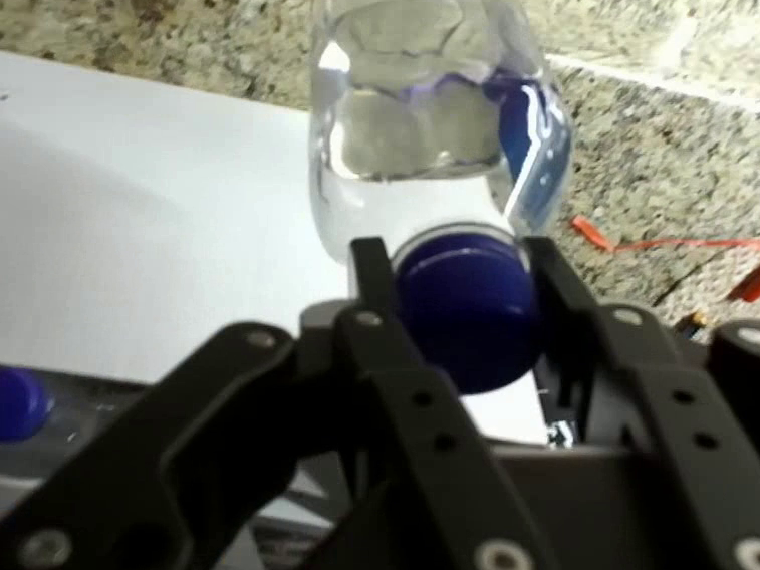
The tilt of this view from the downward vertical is 45°.
